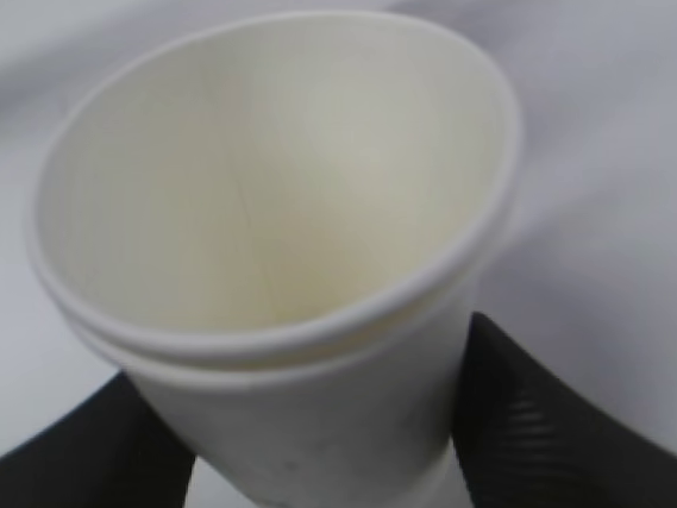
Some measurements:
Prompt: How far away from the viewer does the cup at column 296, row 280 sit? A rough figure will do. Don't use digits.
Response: Fifteen centimetres.

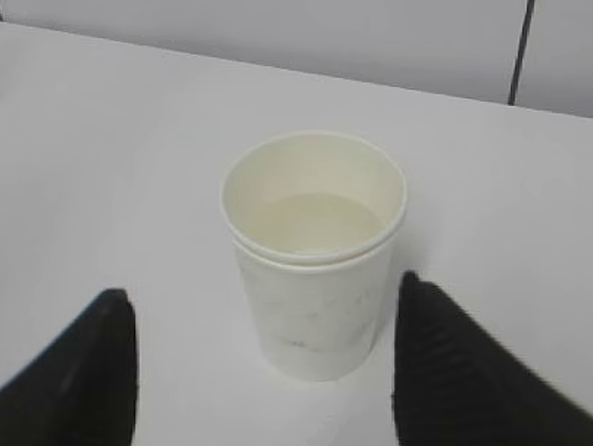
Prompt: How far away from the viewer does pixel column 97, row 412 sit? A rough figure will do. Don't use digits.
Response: Ten centimetres.

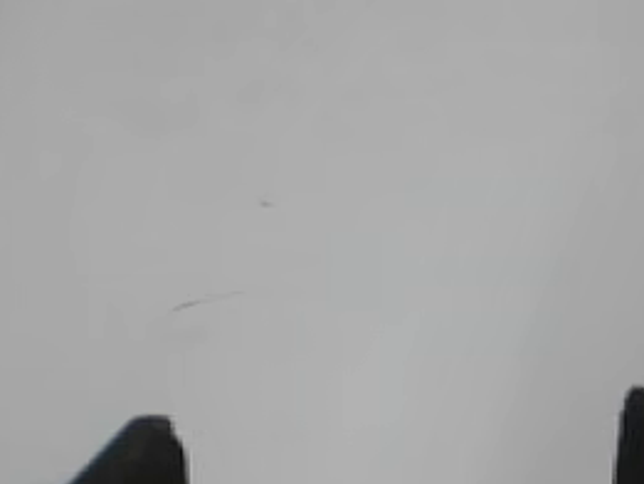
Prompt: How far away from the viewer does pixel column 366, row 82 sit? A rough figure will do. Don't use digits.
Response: Forty-four centimetres.

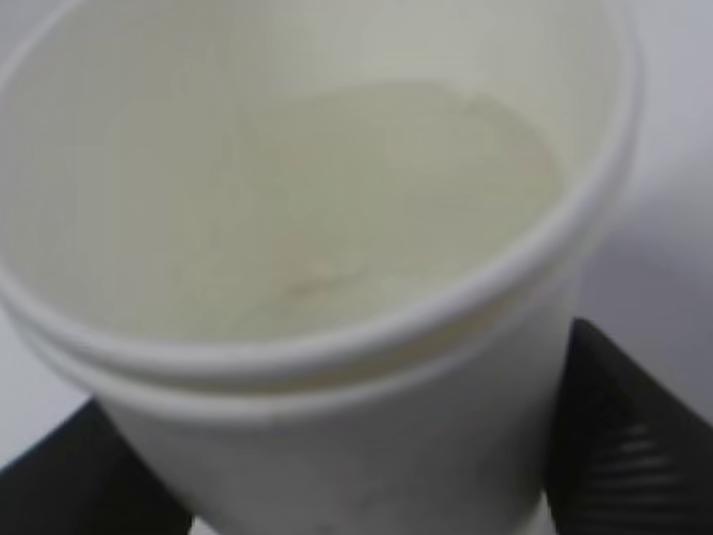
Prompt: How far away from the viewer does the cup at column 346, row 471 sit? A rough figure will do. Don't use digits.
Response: Eight centimetres.

